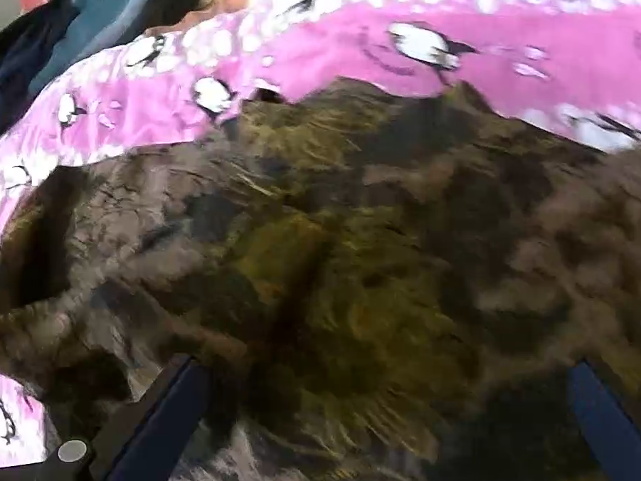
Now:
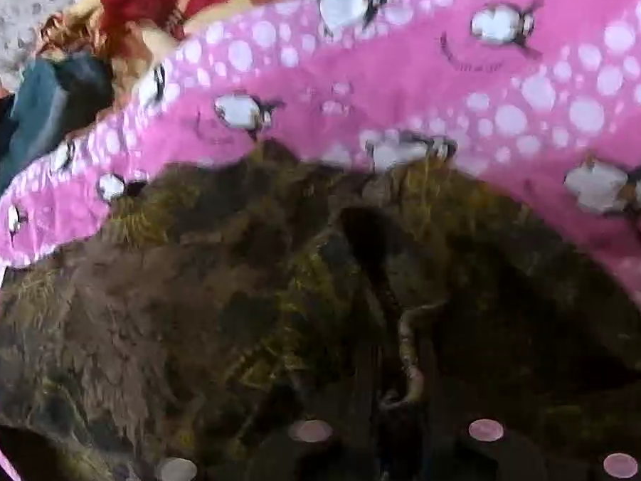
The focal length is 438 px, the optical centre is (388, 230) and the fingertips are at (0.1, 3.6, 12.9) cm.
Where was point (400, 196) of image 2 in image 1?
out of view
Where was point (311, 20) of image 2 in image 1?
out of view
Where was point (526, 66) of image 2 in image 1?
out of view
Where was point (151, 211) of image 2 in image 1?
[320, 128]
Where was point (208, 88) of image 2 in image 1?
[379, 10]
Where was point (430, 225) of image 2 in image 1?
out of view
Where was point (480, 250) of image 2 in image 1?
out of view
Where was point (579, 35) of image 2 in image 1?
out of view
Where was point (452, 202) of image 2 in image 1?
out of view
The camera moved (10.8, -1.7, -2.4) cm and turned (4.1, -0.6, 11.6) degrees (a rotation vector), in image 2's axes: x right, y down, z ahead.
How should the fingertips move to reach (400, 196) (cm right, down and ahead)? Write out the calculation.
Match in image 1: out of view, so can't triangulate
Depth by eye ≈ 18.0 cm
Right of the camera = (x - centre x) · depth / focal length = (400 - 388) · 18.0 / 438 = 0.5 cm
Down from the camera = (y - centre y) · depth / focal length = (196 - 230) · 18.0 / 438 = -1.4 cm
Offset = (right, down, depth) - fingertips = (0.5, -1.4, 18.0) - (0.1, 3.6, 12.9) = (0.4, -5.0, 5.1) cm
Is that point where the fingertips would close? no
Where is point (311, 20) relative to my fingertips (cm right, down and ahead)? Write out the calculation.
Match in image 1: out of view, so can't triangulate
Depth by eye ≈ 28.5 cm
Right of the camera ≈ -5.6 cm
Down from the camera ≈ -15.0 cm
Offset = (right, down, depth) - fingertips = (-5.6, -15.0, 28.5) - (0.1, 3.6, 12.9) = (-5.7, -18.6, 15.6) cm
Is that point where the fingertips would close? no
